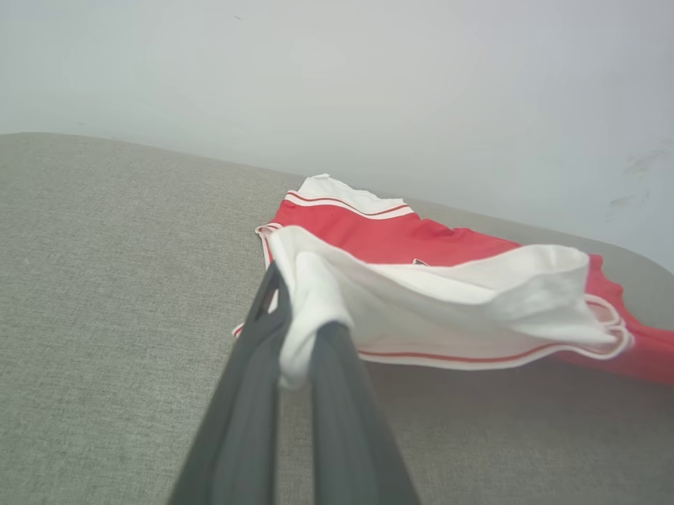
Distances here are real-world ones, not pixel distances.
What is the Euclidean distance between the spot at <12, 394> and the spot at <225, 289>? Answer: Around 15.1 centimeters, point to point.
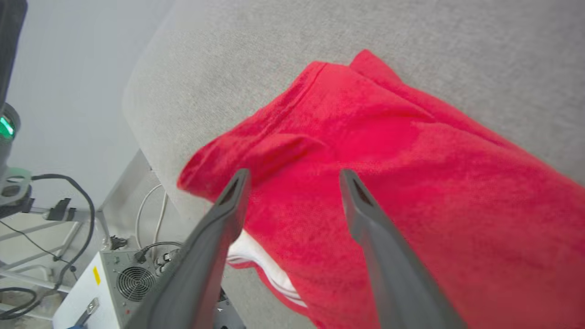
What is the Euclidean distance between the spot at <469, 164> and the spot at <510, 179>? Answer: Around 2.0 centimeters, point to point.
